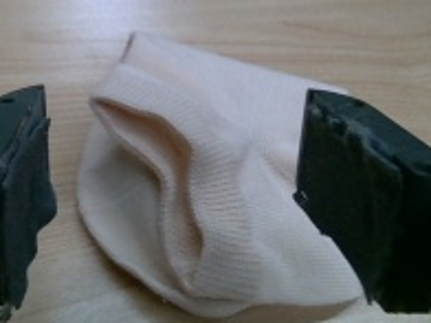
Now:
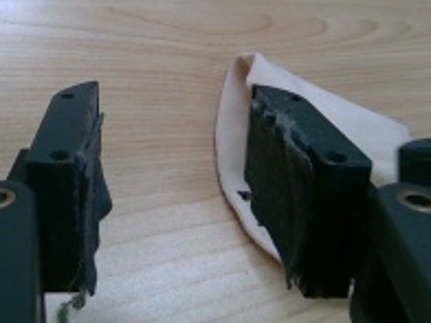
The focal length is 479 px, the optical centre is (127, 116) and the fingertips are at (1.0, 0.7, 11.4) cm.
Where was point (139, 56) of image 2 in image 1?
[321, 66]
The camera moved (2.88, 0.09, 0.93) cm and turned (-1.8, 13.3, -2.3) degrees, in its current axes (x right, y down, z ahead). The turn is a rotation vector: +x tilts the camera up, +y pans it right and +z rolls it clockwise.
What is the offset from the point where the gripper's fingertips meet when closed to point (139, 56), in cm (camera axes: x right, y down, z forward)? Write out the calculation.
Match in image 1: (321, 66)
Lens distortion: small
With the camera's turn undone = (321, 66) rotated by (1.8, -13.3, 2.3) degrees = (203, 60)
Disparity in x = 203 - 139 = 64 px
Pixels from centre = 203 - 127 = 76 px
Depth = (focal length * move right - pixels from centre * move ahead) / disparity = (479 * 2.88 - 76 * 0.93) / 64 = (1379.52 - 70.68) / 64 = 1308.84 / 64 = 20.5 cm
Right of the camera = (x - centre x) * depth / focal length = (139 - 127) * 20.5 / 479 = 0.5 cm
Down from the camera = (y - centre y) * depth / focal length = (56 - 116) * 20.5 / 479 = -2.6 cm
From the fingertips = (right, down, depth) - fingertips = (0.5, -2.6, 20.5) - (1.0, 0.7, 11.4) = (-0.5, -3.3, 9.1) cm
Would closing now pinch that exact spot? no
